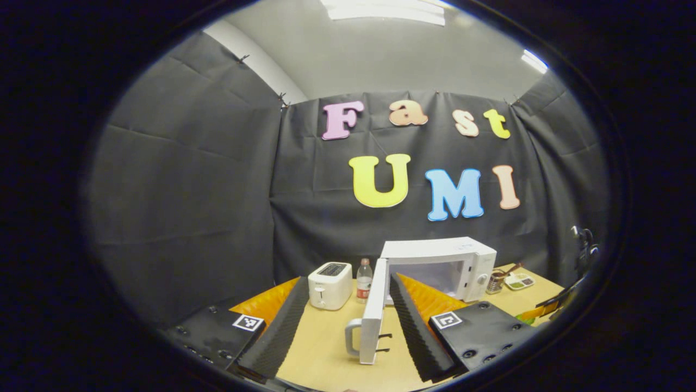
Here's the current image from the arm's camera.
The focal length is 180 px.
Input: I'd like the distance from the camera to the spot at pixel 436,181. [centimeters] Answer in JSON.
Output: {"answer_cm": 89.3}
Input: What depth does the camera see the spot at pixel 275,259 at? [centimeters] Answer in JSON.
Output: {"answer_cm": 100.0}
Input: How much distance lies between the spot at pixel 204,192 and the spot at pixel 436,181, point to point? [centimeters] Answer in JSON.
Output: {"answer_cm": 117.4}
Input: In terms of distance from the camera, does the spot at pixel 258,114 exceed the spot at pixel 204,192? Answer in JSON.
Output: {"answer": true}
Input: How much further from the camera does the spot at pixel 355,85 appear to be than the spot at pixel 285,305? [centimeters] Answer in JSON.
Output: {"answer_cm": 210.7}
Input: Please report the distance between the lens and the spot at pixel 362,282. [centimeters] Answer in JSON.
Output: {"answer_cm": 64.1}
